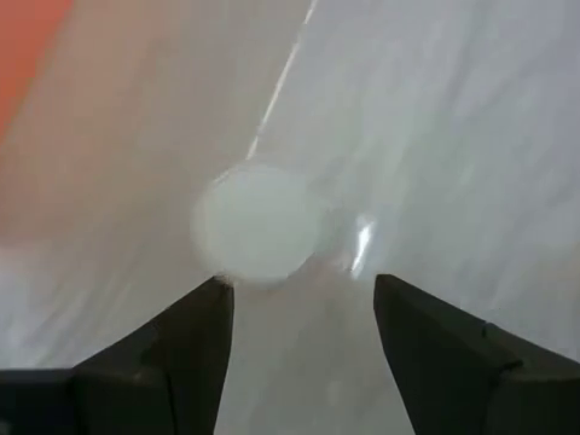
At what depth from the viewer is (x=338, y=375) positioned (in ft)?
0.488

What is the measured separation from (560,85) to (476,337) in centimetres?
14.6

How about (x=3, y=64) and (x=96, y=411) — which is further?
(x=3, y=64)

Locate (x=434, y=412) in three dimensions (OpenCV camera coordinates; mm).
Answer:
(28, 38, 77)

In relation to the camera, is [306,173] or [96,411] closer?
[96,411]

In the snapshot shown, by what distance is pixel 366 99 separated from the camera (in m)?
0.163

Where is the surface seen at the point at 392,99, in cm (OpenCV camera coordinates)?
(4.2, -4.8, 16.3)

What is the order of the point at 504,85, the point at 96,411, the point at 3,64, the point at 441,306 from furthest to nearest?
the point at 504,85 > the point at 3,64 > the point at 441,306 > the point at 96,411

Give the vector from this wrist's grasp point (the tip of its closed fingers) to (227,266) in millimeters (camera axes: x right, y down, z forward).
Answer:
(-22, -6, 2)

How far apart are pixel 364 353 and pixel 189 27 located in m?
0.151

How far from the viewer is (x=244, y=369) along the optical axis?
0.484ft

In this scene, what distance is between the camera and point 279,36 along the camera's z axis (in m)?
0.165

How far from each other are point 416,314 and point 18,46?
16.6 centimetres

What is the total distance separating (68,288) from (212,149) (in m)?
0.079

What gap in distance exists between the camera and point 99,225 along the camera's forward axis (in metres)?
0.153

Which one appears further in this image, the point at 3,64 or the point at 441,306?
the point at 3,64

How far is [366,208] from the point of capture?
157 mm

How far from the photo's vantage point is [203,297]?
86mm

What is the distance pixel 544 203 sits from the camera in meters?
0.160

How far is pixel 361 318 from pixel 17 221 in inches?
5.59

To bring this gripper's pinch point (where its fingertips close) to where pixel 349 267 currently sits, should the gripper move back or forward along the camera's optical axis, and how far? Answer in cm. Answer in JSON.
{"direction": "forward", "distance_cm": 4.4}

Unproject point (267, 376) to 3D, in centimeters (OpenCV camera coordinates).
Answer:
(-0.9, 6.0, 14.8)

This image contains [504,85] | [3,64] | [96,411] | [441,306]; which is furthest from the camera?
[504,85]

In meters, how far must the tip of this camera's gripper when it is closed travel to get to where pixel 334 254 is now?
0.046

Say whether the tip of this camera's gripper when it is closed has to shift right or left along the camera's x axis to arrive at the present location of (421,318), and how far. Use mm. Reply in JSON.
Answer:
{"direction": "right", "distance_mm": 22}

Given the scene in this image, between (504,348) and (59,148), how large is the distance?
166mm

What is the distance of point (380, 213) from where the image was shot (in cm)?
15.7
